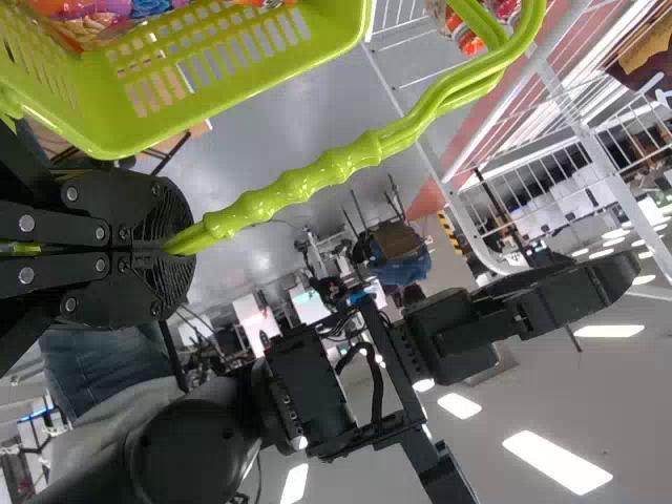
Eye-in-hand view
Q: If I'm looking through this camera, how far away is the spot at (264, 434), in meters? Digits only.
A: 0.288
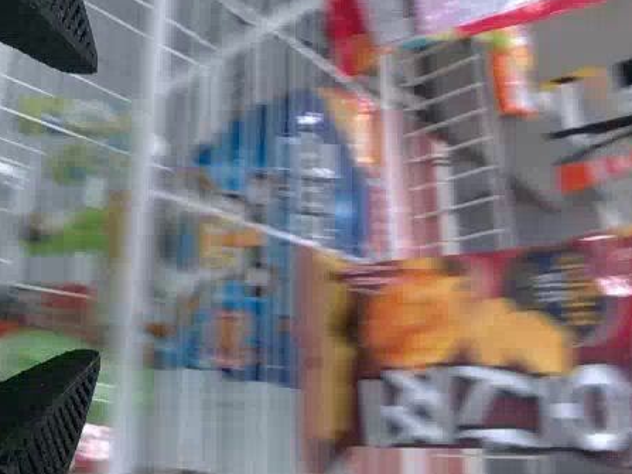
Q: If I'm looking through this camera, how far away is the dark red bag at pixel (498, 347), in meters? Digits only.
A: 0.338
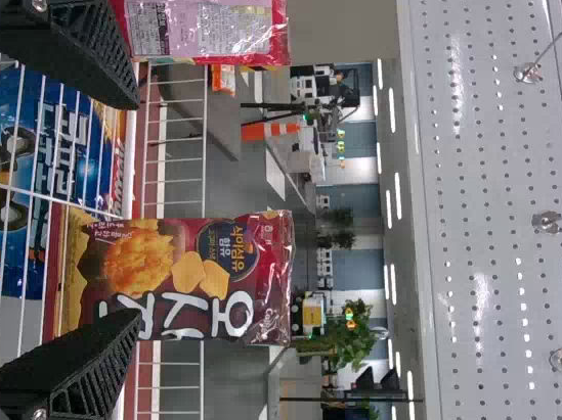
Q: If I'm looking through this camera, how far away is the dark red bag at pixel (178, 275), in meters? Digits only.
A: 0.404
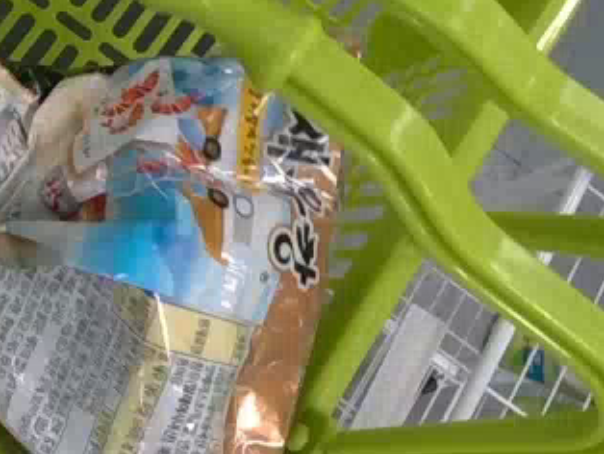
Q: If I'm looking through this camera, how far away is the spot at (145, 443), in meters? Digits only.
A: 0.135
